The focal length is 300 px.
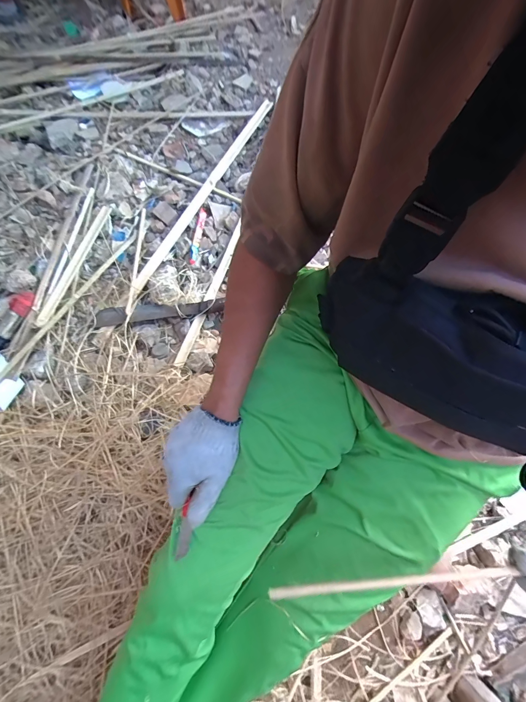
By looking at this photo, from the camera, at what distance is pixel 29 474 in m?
0.65

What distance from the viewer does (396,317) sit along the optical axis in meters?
0.22

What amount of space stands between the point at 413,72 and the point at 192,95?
1120 millimetres

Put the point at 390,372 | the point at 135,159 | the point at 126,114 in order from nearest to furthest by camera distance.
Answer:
the point at 390,372
the point at 135,159
the point at 126,114

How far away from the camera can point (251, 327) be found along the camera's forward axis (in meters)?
0.39

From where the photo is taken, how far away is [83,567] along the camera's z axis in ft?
1.94

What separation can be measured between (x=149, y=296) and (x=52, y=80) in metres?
1.03

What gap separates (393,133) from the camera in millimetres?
184

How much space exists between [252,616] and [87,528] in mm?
379

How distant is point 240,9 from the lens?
113.8 centimetres

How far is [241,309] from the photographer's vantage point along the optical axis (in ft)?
1.23

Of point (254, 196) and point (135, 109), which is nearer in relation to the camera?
point (254, 196)

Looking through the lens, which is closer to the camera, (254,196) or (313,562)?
(254,196)

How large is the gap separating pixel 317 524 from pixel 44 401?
65.9 centimetres

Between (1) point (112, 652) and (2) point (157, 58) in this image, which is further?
(2) point (157, 58)

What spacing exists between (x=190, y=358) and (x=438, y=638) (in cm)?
78.3

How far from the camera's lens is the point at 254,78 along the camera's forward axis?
1.03 meters

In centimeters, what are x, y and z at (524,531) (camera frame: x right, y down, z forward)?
(57.7, 39.9, 67.3)

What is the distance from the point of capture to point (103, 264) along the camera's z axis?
813 millimetres

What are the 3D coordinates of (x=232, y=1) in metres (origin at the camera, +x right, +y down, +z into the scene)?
(-0.119, -1.345, 1.174)

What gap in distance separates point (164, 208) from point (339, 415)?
2.575 ft

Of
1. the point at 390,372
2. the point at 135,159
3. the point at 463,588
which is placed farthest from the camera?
the point at 135,159

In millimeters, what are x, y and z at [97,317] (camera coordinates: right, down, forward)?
(-418, -86, 772)
